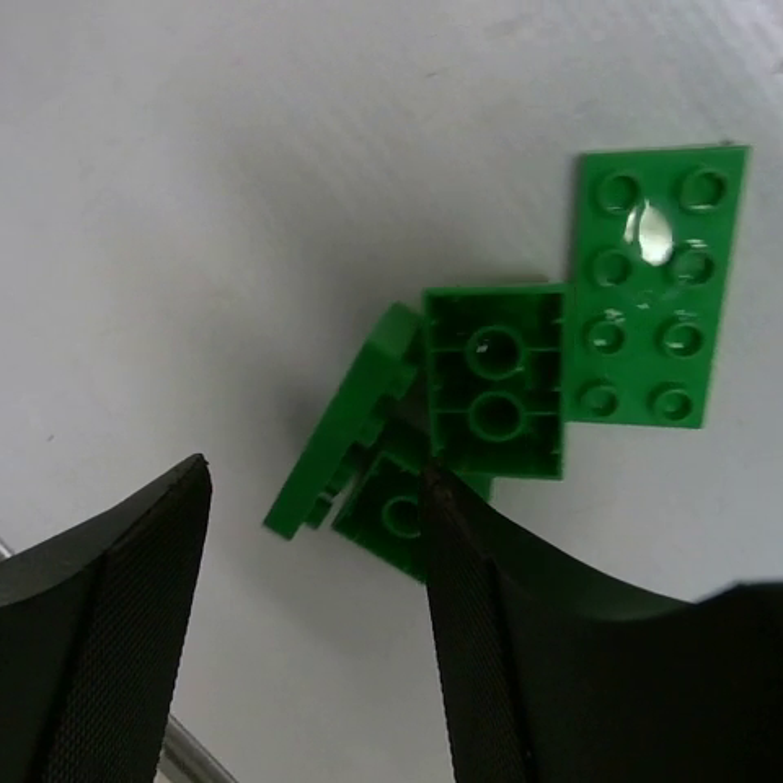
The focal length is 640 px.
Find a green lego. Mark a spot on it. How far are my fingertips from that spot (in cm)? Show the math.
Where the fingertips would meet: pixel (312, 472), depth: about 14.9 cm
Green lego: pixel (656, 207), depth: about 13.5 cm
Forward = object depth - fingertip depth = 13.5 - 14.9 = -1.4 cm
Right of the fingertips: about 7.4 cm
Down from the fingertips: about -5.8 cm
Distance = sqrt(forward^2 + right^2 + down^2) = sqrt((-1.4)^2 + 7.4^2 + (-5.8)^2) = 9.5 cm
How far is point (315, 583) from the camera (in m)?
0.218
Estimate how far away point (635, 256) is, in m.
0.140
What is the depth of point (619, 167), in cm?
13.4
